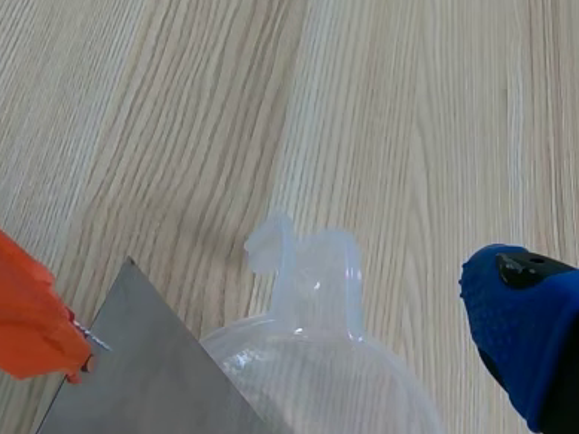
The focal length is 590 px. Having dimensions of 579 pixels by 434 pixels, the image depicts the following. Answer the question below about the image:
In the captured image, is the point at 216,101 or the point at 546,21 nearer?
the point at 216,101

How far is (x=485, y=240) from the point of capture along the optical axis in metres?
0.33

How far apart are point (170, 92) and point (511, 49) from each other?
24.0 centimetres

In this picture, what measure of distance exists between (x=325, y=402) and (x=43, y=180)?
153mm

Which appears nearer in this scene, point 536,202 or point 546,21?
point 536,202

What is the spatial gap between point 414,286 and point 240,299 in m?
0.09

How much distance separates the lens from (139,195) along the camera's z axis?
26.3 cm

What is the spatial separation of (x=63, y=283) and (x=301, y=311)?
103 millimetres

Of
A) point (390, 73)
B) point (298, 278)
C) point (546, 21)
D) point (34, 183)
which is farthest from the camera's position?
point (546, 21)

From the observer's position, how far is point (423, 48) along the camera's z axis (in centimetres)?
36.9

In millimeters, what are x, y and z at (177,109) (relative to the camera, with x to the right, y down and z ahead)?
(-55, -53, 288)

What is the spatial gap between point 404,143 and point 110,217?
16.8 centimetres

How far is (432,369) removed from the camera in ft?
0.93

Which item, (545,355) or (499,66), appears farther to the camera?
(499,66)

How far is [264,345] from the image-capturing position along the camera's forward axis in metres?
0.25

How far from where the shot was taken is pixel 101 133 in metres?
0.27

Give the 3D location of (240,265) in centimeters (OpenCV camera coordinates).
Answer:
(-2.3, 2.2, 26.6)

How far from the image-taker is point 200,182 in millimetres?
277

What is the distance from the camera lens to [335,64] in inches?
13.25

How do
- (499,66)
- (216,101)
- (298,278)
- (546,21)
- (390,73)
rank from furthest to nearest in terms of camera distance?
(546,21)
(499,66)
(390,73)
(216,101)
(298,278)

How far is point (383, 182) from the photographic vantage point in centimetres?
31.7

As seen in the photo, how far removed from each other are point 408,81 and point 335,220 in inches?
4.39

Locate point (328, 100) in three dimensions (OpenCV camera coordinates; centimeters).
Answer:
(2.1, -6.4, 32.4)
